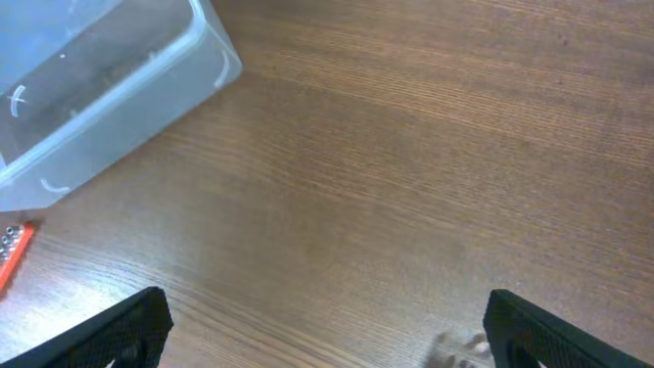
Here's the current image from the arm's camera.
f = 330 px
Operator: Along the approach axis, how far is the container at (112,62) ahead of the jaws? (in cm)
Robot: 33.5 cm.
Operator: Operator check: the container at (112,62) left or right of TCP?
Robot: Left.
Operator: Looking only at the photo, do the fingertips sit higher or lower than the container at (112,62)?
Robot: Lower.
